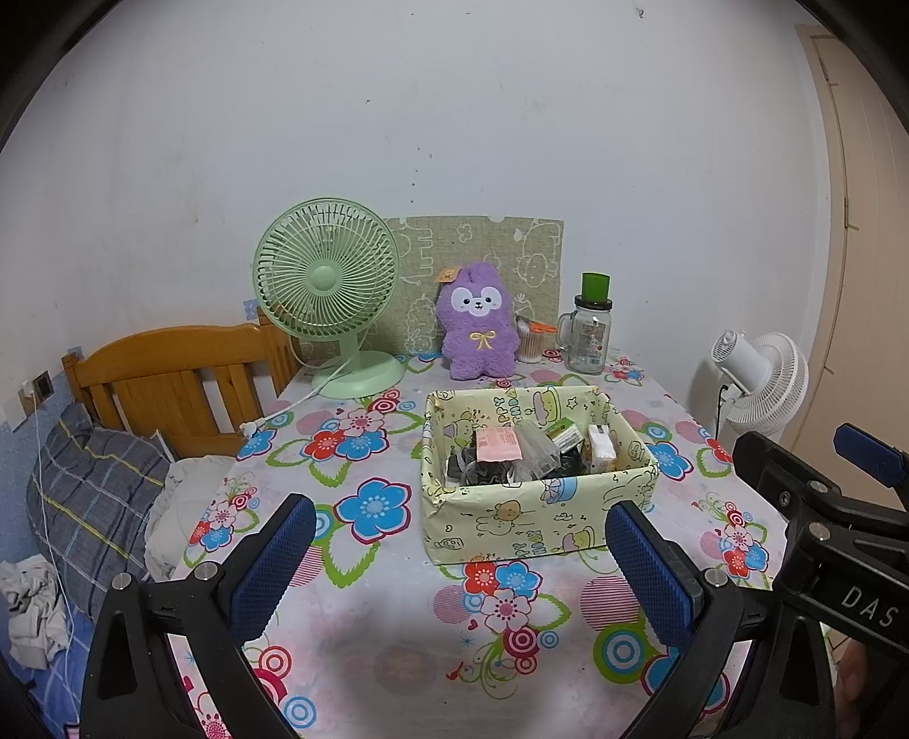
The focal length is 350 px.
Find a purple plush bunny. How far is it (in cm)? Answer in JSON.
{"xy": [480, 330], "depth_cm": 59.9}
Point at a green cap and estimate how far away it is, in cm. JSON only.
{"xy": [596, 287], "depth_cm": 56.9}
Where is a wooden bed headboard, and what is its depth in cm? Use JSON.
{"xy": [165, 370], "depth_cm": 65.3}
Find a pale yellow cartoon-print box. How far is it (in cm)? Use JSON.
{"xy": [534, 523], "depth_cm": 26.1}
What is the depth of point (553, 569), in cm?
28.3
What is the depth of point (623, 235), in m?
0.642
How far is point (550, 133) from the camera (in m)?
0.534
